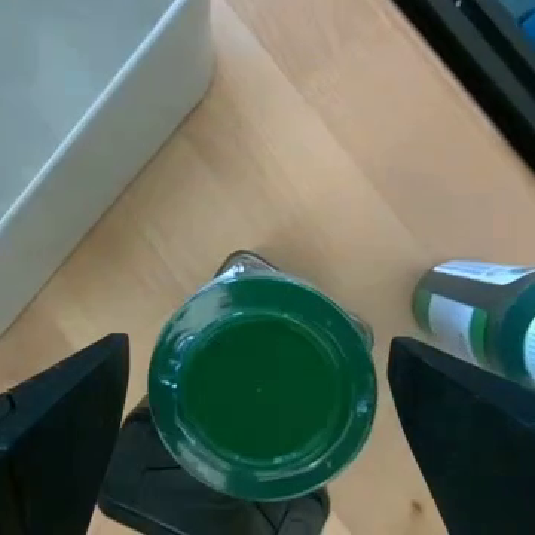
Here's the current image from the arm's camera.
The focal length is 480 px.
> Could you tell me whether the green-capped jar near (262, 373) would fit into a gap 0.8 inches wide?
no
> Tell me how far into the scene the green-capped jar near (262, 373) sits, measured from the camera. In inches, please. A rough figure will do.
about 4 inches
